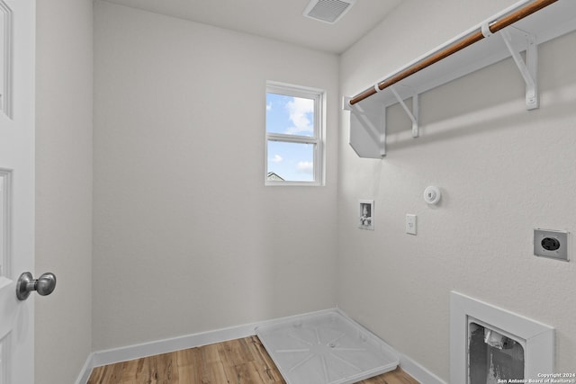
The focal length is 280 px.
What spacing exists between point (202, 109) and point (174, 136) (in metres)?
0.28

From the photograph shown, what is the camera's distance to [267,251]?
2240 millimetres

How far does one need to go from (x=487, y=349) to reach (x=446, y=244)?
52 centimetres

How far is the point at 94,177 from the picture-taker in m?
1.78

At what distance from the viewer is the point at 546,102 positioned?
1.11 meters

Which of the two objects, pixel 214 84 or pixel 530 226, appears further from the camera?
pixel 214 84

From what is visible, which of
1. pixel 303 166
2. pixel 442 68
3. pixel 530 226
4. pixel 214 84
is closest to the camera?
pixel 530 226

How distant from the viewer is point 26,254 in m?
0.74

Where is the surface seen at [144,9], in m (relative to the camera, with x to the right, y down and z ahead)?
(-0.97, -1.23, 1.88)

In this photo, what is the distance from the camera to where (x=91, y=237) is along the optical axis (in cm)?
178

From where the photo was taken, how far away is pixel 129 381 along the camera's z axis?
5.41ft

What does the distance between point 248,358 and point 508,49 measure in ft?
7.30

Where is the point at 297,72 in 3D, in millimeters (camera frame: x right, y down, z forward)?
(79, -997, 2316)

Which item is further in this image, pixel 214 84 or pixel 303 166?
pixel 303 166

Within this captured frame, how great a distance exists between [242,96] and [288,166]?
0.68m

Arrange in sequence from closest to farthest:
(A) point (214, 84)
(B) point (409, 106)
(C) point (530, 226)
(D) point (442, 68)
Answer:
(C) point (530, 226)
(D) point (442, 68)
(B) point (409, 106)
(A) point (214, 84)

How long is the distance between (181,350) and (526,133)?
2371 mm

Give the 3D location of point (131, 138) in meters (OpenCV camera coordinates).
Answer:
(-1.04, -0.36, 1.86)

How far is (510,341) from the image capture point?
1245 mm

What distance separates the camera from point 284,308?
2307 millimetres

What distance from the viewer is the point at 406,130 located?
1.78m

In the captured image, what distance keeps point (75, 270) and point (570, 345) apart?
2.27 metres

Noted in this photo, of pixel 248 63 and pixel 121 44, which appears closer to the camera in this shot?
pixel 121 44
